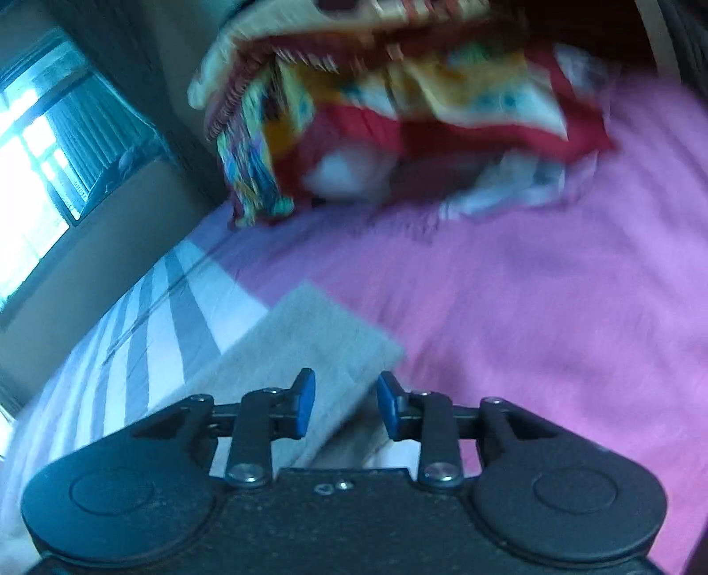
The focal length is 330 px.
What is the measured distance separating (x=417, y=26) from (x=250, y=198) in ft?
1.79

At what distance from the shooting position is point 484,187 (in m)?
0.30

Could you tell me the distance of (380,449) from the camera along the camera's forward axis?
0.473 feet

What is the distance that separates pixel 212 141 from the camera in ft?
2.37

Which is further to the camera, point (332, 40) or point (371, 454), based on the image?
point (332, 40)

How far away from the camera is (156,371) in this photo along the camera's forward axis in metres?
0.35

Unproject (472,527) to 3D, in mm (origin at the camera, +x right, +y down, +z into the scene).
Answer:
(20, 37, 42)

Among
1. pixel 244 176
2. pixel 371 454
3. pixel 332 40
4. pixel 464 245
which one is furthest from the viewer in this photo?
pixel 244 176

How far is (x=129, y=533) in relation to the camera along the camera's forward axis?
0.03m

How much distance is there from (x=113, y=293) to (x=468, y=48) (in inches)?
78.69

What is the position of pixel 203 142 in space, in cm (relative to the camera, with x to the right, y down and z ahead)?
(-85.9, -94.5, 166.9)

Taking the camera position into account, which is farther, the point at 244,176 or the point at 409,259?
the point at 244,176

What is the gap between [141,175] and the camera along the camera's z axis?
1596 millimetres

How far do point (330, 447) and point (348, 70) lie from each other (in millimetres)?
375

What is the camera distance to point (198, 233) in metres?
1.03

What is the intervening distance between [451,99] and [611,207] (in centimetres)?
21.8

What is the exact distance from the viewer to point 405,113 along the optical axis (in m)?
0.33

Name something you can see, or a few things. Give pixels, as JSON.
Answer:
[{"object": "pants", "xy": [309, 336]}]
